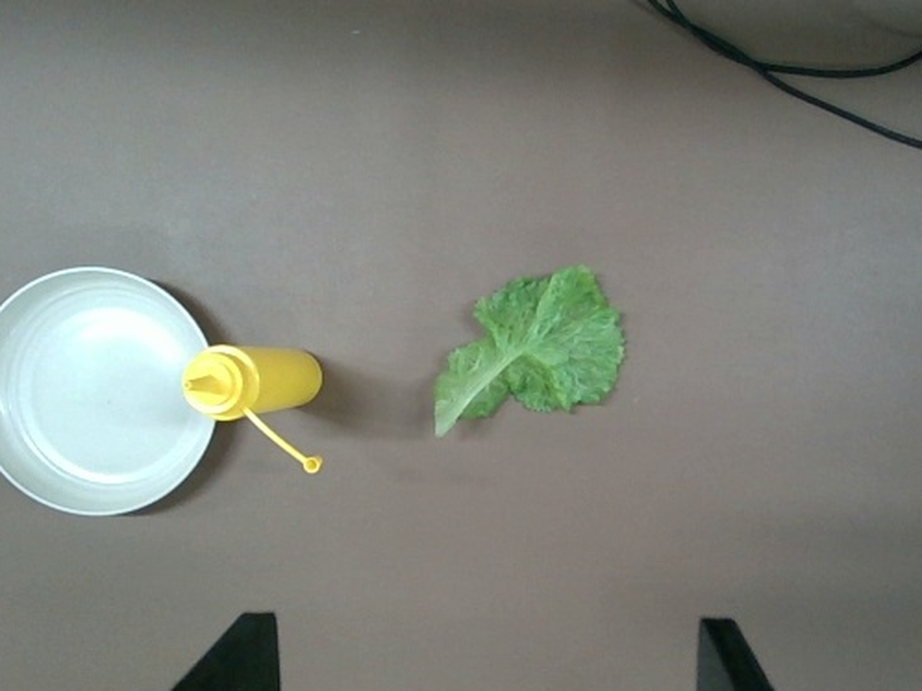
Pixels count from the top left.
[request] Which direction, right or left from the camera's perspective, does the yellow squeeze bottle near (x=230, y=380) travel if someone pushes it directly away from the lettuce leaf near (x=550, y=351)?
[reply] left
[request] Drawing a vertical divider line midway between the yellow squeeze bottle near (x=230, y=380) and the lettuce leaf near (x=550, y=351), which side of it is the yellow squeeze bottle near (x=230, y=380) on, right or left?
[reply] left
